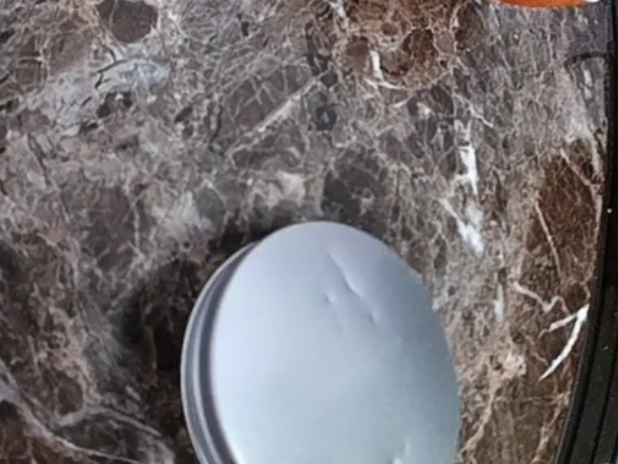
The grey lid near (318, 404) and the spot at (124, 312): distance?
About 0.051 metres.
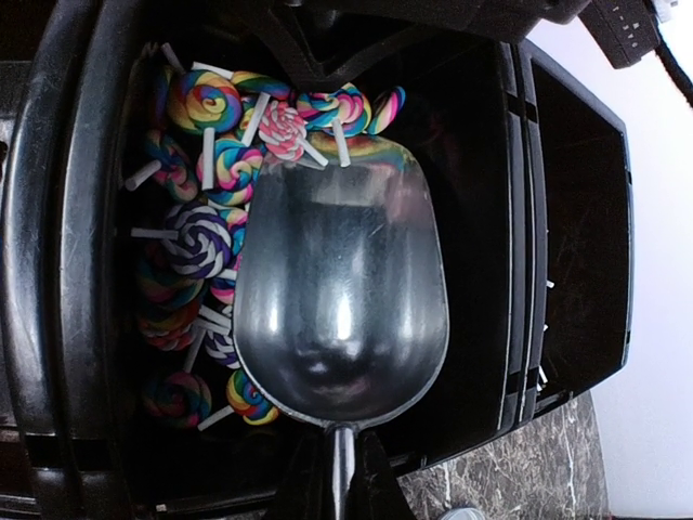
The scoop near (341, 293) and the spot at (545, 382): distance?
About 0.175 metres.
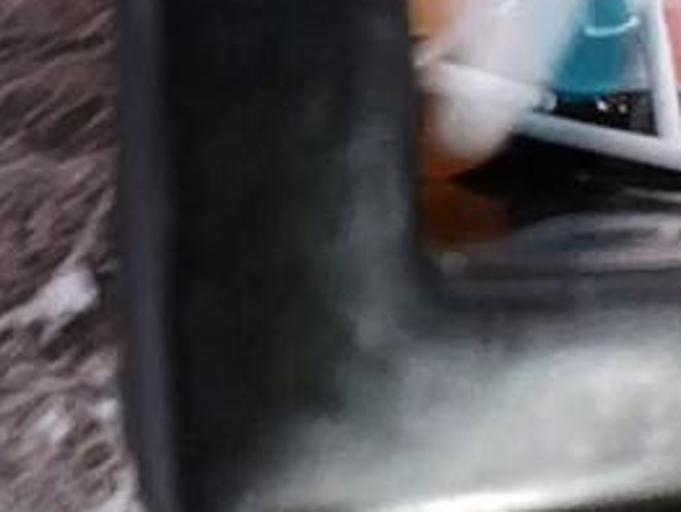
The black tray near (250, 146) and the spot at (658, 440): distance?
About 0.028 metres.
